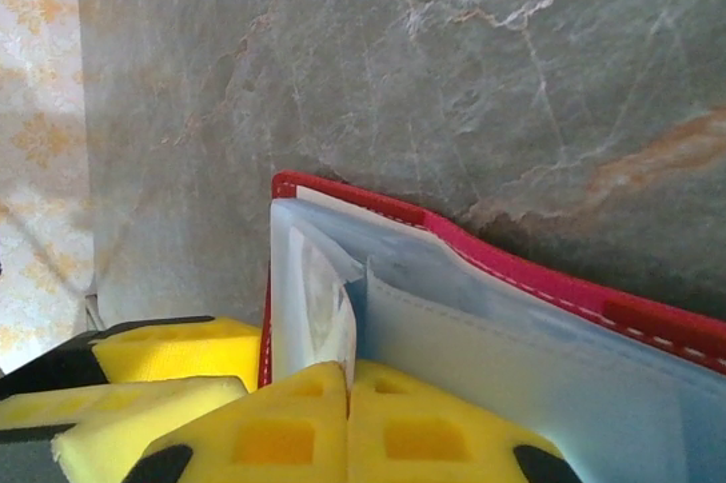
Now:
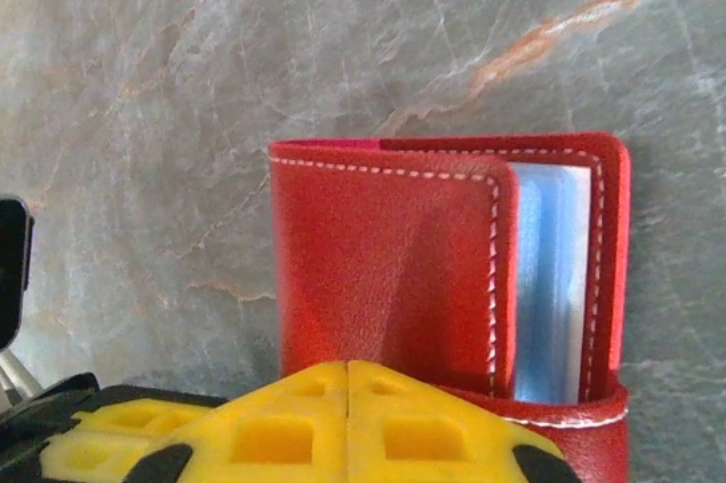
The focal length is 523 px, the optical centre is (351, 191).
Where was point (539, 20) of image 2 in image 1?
[708, 104]
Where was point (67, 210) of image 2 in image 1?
[152, 233]
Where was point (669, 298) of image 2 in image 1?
out of view
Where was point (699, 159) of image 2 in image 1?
out of view
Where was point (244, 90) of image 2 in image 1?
[300, 141]
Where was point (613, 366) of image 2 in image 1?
out of view
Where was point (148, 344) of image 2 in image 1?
hidden
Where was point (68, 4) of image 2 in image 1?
[139, 23]
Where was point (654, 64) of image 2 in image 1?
out of view
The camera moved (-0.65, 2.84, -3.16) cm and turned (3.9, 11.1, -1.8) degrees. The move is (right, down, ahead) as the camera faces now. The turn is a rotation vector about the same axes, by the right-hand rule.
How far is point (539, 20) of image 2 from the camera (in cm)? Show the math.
In image 1: (708, 104)
Lens distortion: small
Without the rotation = (708, 104) rotated by (-3.9, -11.1, 1.8) degrees = (575, 156)
Parallax in y = 156 − 20 = 136 px
Pixels from centre = 156 − 191 = -35 px
Depth = (focal length × move down − pixels from centre × move ahead) / parallax = (523 × 2.84 − (-35) × (-3.16)) / 136 = (1485.32 − 110.6) / 136 = 1374.72 / 136 = 10.1 cm
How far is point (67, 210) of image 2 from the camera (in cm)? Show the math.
In image 1: (152, 233)
Lens distortion: small
Without the rotation = (152, 233) rotated by (-3.9, -11.1, 1.8) degrees = (21, 267)
Parallax in y = 267 − 210 = 57 px
Pixels from centre = 267 − 191 = 76 px
Depth = (focal length × move down − pixels from centre × move ahead) / parallax = (523 × 2.84 − 76 × (-3.16)) / 57 = (1485.32 − (-240.16)) / 57 = 1725.48 / 57 = 30.3 cm
